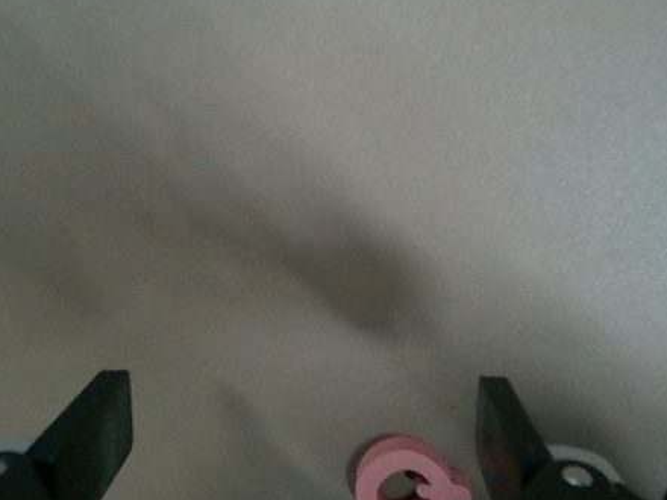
With respect to the gripper tips, the lateral displacement of the red round letter at (408, 488) is 3.3 centimetres to the right.
In the end effector frame, the vertical misalignment between the approach axis and the red round letter at (408, 488) is 4.7 centimetres down.
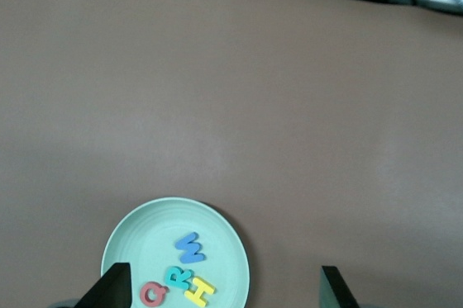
With respect to the gripper tips, the lateral displacement of the blue letter at (190, 248) is 6.4 centimetres to the left.
